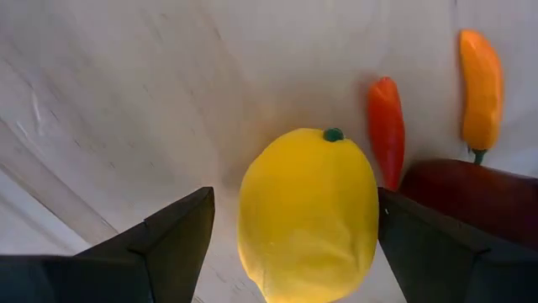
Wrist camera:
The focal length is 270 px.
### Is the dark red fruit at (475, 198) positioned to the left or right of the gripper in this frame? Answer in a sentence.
Horizontally, the dark red fruit at (475, 198) is offset from the gripper to the right.

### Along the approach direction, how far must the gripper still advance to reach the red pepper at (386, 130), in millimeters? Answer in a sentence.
For the fingertips to be even with the red pepper at (386, 130), the arm must advance 21 millimeters.

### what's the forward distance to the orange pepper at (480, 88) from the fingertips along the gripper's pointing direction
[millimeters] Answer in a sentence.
Along the gripper's pointing direction, the orange pepper at (480, 88) lies ahead of the fingertips by 31 millimeters.

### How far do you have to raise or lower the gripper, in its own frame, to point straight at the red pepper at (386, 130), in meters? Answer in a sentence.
In the gripper frame, the vertical correction needed to align with the red pepper at (386, 130) is 0.024 meters up.

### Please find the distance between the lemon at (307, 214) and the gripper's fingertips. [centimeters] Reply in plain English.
Straight-line range from the fingertips to the lemon at (307, 214): 2.3 centimeters.

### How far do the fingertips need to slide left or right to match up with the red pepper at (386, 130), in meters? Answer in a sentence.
The left/right displacement of the red pepper at (386, 130) relative to the tool tip is 0.041 meters right.

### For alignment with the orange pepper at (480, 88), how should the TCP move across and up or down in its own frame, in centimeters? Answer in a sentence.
To line the gripper up with the orange pepper at (480, 88) in its own frame, it should move 8.7 centimeters right and 4.1 centimeters up.

